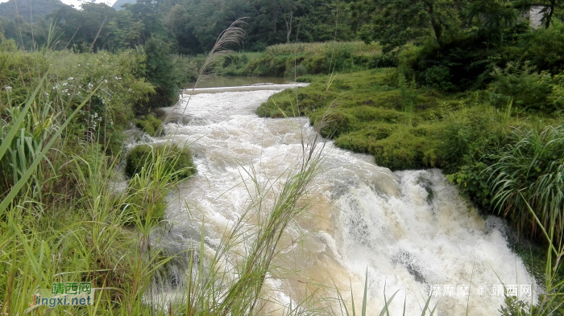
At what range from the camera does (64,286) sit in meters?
1.52

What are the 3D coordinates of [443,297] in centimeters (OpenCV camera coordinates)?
(209, 180, 475)

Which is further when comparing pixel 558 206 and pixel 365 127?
pixel 365 127

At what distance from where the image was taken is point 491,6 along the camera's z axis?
9.21 meters

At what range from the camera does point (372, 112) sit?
9.57 meters

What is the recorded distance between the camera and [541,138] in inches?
220

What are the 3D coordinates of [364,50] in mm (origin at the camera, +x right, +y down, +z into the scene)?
(4816, -6296, 21406)

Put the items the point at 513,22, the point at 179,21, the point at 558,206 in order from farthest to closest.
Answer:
the point at 179,21, the point at 513,22, the point at 558,206

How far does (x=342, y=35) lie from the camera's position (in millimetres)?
4656

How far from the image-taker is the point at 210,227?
5.03 m

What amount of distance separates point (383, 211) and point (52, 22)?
5063mm

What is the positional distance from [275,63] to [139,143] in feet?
59.4

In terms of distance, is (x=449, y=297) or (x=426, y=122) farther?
(x=426, y=122)

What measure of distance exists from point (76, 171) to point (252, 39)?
2794 centimetres

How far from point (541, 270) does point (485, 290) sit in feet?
3.15

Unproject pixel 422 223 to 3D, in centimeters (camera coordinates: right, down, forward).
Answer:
(229, 106, 599)

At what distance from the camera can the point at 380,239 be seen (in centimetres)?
566

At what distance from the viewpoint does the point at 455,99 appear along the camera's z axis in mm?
9375

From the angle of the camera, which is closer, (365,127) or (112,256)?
(112,256)

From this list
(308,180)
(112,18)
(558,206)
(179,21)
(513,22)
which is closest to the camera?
(308,180)

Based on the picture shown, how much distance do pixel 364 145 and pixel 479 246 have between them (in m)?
3.08

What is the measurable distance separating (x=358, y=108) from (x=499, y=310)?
6.43 m

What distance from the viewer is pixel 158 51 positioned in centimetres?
1098
